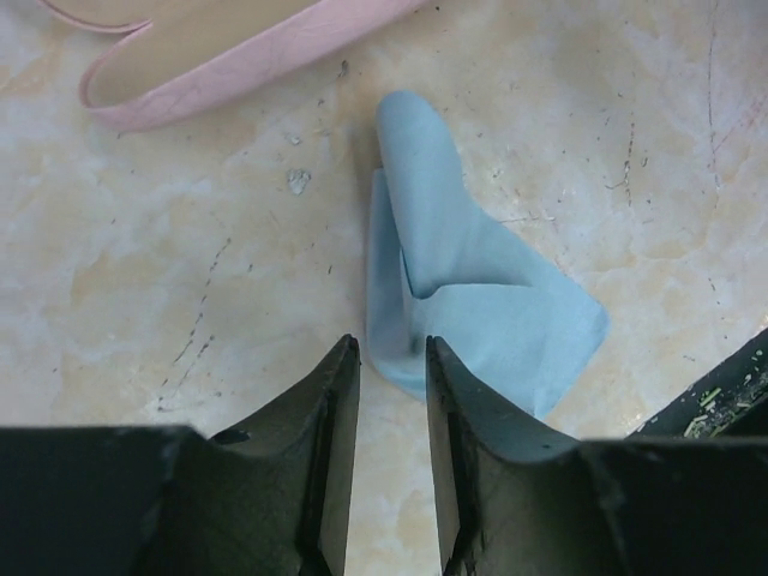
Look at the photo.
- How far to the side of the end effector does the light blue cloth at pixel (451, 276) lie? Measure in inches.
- 0.8 inches right.
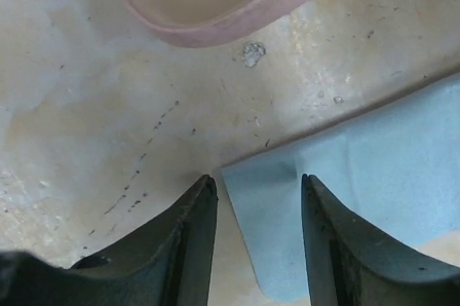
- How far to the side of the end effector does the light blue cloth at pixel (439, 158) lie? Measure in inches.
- 3.1 inches right.
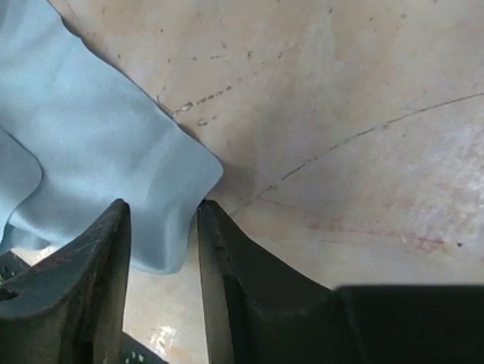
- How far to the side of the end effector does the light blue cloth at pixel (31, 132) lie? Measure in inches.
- 2.2 inches left.
